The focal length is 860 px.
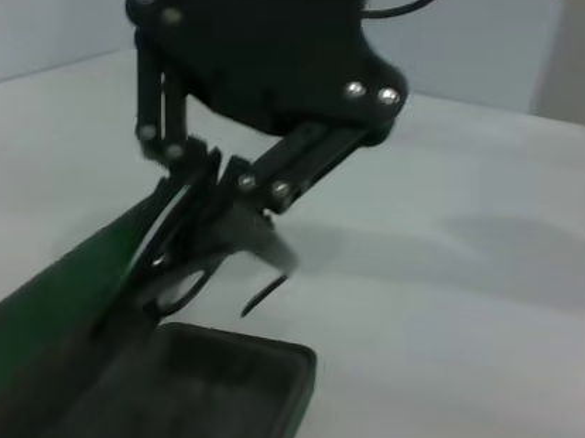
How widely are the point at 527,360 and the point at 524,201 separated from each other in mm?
221

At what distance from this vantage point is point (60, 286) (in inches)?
8.45

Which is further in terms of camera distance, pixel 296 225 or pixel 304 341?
pixel 296 225

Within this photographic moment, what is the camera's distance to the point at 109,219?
0.460 meters

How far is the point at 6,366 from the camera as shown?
0.186 metres

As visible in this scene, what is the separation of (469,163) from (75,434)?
442 millimetres

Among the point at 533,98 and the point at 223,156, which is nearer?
the point at 223,156

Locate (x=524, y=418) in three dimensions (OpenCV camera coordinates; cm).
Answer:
(8.9, 7.7, 34.5)

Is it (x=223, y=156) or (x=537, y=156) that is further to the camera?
(x=537, y=156)

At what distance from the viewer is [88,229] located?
0.445 m

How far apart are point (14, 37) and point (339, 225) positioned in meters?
0.339

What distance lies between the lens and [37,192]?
0.482 m

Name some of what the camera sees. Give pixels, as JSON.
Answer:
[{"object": "black glasses", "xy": [192, 262]}]

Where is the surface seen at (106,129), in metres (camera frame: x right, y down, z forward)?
(-0.133, -0.064, 0.608)

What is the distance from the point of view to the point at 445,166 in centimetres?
64.2

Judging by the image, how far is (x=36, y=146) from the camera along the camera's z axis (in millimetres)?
555

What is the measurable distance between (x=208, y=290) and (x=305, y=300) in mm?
46

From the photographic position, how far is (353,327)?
1.288 ft
